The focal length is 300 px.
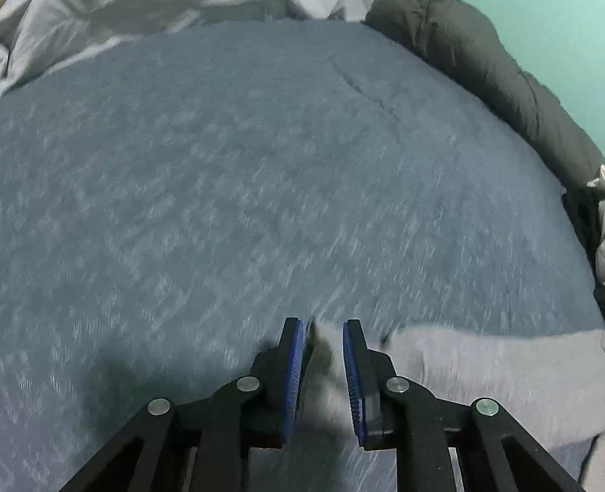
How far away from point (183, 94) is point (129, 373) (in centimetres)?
22.9

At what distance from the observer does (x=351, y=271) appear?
18.7 centimetres

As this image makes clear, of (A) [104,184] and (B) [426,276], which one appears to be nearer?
(A) [104,184]

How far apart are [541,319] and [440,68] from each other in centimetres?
69.3

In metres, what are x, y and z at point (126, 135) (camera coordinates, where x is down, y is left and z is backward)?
(-0.080, 0.130, -0.181)

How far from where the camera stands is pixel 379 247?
0.21m

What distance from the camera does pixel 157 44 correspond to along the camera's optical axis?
0.27 metres

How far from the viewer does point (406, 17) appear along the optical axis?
58.0 cm

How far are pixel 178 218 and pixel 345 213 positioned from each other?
116 mm

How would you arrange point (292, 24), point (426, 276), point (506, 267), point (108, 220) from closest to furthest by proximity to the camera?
1. point (108, 220)
2. point (426, 276)
3. point (506, 267)
4. point (292, 24)

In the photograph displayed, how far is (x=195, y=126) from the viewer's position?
0.689 ft

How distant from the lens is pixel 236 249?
0.542 feet

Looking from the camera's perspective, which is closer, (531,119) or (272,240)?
(272,240)

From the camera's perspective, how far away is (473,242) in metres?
0.27

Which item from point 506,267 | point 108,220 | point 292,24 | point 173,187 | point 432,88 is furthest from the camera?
point 432,88

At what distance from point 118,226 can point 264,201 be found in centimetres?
9.4

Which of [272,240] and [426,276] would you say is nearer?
[272,240]

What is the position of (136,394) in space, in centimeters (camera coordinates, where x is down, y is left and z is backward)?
(6.5, 7.4, -10.4)

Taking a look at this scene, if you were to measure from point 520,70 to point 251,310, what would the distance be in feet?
3.14

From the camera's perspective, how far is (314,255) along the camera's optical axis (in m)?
0.18

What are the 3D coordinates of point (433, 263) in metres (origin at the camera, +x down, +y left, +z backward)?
(0.014, -0.105, -0.223)

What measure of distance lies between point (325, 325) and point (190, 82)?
249 millimetres

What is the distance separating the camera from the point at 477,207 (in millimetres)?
309
